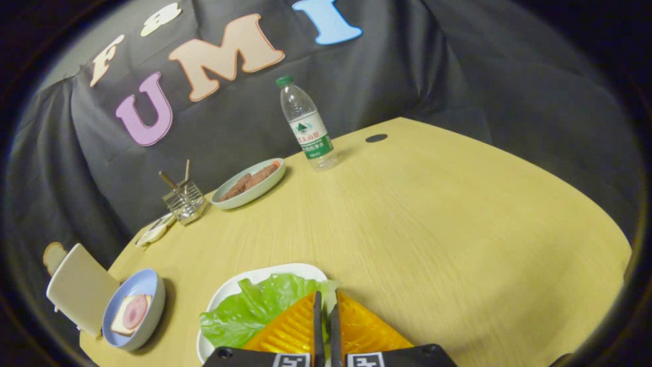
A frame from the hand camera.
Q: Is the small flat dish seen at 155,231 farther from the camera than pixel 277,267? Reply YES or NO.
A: YES.
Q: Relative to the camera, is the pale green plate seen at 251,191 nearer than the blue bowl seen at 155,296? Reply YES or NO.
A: NO.
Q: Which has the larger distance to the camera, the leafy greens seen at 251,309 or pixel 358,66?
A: Pixel 358,66.
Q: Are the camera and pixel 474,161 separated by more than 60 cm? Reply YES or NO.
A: NO.
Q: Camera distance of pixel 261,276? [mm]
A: ~199 mm.
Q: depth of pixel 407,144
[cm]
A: ~43.7 cm.
